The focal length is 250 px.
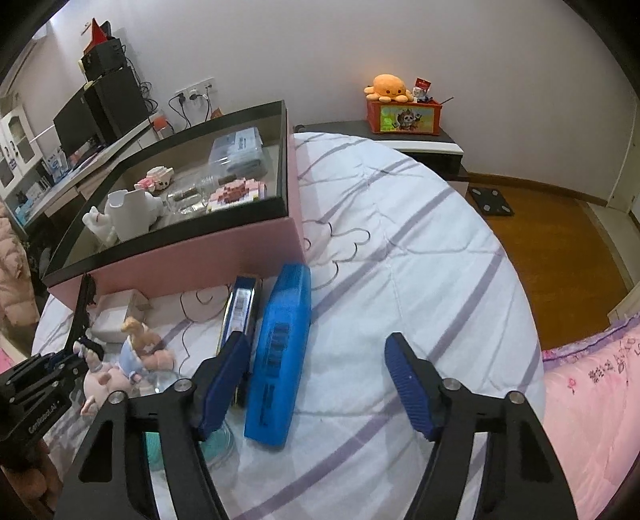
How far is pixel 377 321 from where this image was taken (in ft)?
0.436

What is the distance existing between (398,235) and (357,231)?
3.0 cm

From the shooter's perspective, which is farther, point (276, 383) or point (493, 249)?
point (493, 249)

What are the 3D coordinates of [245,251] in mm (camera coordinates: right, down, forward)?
(-42, -14, 143)

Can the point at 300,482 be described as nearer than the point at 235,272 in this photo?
Yes

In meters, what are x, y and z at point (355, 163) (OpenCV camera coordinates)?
(0.041, -0.113, 0.229)

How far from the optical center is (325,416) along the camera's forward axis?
0.349 ft

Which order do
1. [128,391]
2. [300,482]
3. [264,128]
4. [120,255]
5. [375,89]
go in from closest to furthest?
[300,482]
[128,391]
[120,255]
[264,128]
[375,89]

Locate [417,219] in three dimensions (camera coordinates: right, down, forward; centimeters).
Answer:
(7.8, -4.2, 17.4)

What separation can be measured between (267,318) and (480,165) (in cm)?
166.1

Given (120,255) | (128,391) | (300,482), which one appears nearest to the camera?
(300,482)

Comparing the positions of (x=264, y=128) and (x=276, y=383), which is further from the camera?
(x=264, y=128)

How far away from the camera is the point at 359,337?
12.9 centimetres

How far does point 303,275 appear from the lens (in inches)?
5.66

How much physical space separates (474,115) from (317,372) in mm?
1528

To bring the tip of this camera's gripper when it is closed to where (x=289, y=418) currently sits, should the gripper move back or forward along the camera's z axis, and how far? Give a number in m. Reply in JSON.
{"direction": "back", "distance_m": 0.026}

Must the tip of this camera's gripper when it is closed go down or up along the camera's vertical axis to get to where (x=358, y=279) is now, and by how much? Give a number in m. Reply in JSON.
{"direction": "up", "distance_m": 0.033}

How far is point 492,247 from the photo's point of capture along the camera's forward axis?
15.1 centimetres

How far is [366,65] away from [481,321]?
1245 millimetres

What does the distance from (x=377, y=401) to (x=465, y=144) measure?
154.6 cm

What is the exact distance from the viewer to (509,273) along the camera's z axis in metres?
0.136

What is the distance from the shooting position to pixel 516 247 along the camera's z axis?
958 millimetres

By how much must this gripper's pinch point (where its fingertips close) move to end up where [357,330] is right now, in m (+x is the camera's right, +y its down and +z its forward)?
(0.022, -0.006, 0.003)

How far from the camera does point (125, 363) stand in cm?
11.5

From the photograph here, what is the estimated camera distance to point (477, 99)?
2.818ft

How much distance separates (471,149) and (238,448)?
163.9 centimetres

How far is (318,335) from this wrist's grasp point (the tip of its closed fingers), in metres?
0.006
